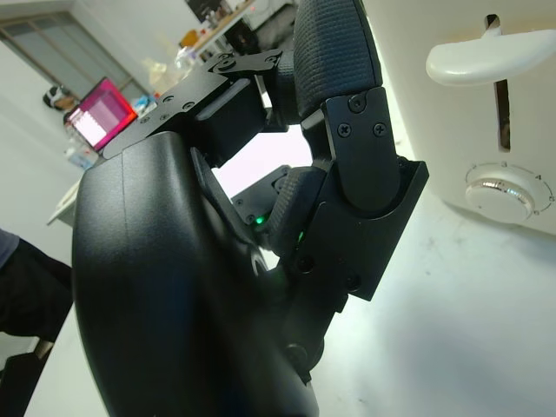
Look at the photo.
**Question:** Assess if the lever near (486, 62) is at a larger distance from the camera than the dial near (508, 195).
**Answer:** no

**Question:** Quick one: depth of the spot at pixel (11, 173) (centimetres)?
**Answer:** 214 centimetres

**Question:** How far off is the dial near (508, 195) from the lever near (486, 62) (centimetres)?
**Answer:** 8 centimetres

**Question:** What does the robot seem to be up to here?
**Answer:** It seems to be working at or near a small appliance that looks like a toaster, though the exact task isn't clear.

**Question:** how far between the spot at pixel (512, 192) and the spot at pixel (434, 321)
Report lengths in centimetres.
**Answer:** 9 centimetres

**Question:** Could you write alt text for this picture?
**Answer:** A black robotic gripper beside a cream-coloured appliance with a lever and a dial, with a cluttered room tilted in the background.

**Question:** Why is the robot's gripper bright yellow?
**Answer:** The gripper isn't yellow; it's black.

